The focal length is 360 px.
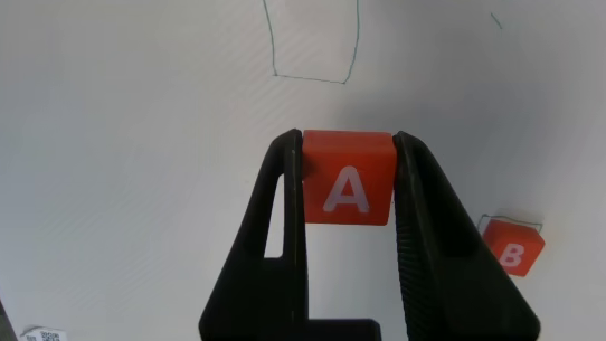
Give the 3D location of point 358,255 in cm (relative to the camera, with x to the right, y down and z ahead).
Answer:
(3.8, 5.8, 24.9)

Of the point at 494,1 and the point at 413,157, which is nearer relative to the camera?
the point at 413,157

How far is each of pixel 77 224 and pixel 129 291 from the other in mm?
67

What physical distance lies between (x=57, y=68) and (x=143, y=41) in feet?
0.186

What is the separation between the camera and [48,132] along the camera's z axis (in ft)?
0.745

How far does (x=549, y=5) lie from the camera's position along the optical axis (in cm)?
16.5

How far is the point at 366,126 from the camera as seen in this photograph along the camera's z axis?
0.670 ft

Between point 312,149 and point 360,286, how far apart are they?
0.178 meters

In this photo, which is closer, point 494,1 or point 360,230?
point 494,1

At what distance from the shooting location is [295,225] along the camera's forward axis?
0.089m

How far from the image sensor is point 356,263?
25.3 centimetres

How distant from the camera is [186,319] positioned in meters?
0.297

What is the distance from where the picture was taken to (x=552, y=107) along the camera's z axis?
7.41 inches

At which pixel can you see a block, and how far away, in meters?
[347,177], 0.116 meters

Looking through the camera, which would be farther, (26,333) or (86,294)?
(26,333)

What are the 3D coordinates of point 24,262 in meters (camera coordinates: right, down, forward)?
(-0.213, 0.070, 0.283)

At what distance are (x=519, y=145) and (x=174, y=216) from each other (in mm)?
220

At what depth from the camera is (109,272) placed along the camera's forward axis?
0.280 meters
